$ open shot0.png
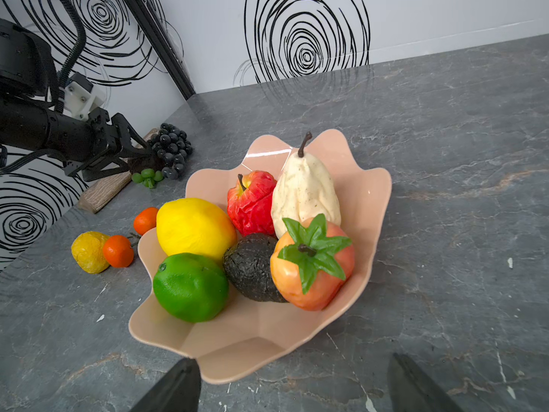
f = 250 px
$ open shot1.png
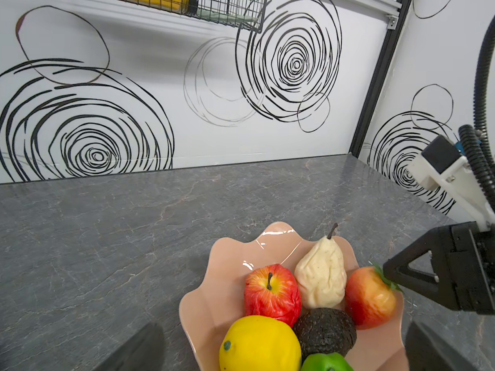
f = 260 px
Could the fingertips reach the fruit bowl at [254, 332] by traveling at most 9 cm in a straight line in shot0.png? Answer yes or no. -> No.
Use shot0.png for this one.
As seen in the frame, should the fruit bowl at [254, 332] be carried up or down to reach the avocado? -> Up.
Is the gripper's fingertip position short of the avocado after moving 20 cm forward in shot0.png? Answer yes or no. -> No.
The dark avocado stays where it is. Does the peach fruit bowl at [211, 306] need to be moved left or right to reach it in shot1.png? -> Right.
